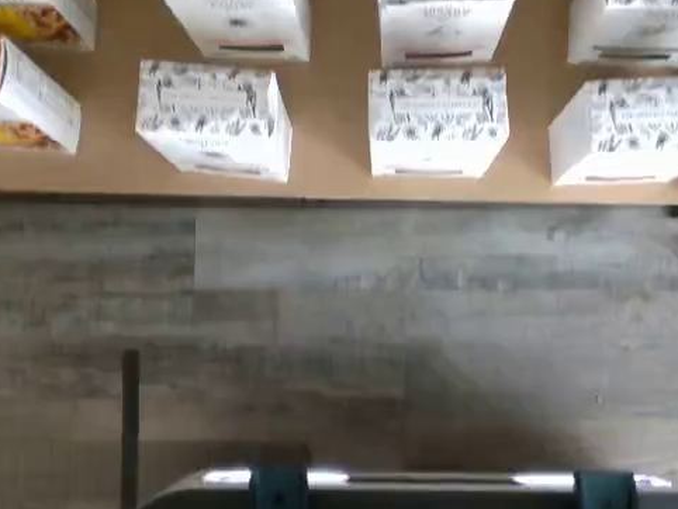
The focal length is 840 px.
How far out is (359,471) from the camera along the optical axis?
0.971 meters

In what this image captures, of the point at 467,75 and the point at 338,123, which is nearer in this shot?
the point at 467,75

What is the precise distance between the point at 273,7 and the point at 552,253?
426 mm

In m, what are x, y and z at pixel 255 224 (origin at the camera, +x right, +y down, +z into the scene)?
(-0.100, -0.036, 1.007)

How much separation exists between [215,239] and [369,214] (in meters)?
0.185

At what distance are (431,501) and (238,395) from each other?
0.402 metres

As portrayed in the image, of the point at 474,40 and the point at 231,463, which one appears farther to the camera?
the point at 231,463

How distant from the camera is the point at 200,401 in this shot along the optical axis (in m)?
0.987

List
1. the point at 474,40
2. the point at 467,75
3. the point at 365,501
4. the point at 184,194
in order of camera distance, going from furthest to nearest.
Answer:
the point at 184,194 > the point at 474,40 > the point at 467,75 > the point at 365,501

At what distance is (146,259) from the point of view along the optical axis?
39.67 inches

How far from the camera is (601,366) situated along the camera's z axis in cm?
97.0

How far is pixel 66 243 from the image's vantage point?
39.93 inches

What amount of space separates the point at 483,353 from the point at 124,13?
0.566m

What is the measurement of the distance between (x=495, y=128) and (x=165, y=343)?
0.474 metres

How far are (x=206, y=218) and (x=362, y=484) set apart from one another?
18.11 inches

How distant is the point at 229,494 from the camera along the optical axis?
640 millimetres

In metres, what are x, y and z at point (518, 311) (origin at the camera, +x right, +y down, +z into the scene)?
(0.207, 0.066, 0.980)

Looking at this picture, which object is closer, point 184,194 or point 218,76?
point 218,76

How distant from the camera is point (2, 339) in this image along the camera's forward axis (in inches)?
39.58

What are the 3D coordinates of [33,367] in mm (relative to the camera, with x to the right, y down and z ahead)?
(-358, 132, 1000)

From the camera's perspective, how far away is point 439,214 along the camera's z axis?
0.998 meters

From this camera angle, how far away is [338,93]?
37.62 inches

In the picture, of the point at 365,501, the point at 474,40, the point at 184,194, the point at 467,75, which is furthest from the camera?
the point at 184,194
